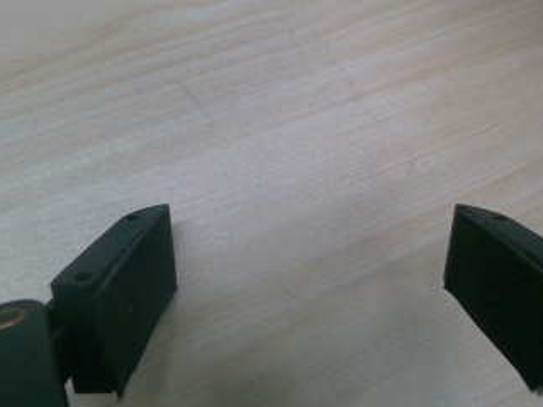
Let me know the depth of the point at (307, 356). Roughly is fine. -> ~10 cm.
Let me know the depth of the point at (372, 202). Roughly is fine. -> ~12 cm.
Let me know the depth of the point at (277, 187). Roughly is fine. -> ~11 cm.
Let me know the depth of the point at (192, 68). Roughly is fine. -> ~12 cm.
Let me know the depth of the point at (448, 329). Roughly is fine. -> ~11 cm.
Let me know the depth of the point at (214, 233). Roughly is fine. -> ~11 cm.
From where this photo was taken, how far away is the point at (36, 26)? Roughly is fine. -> ~11 cm.
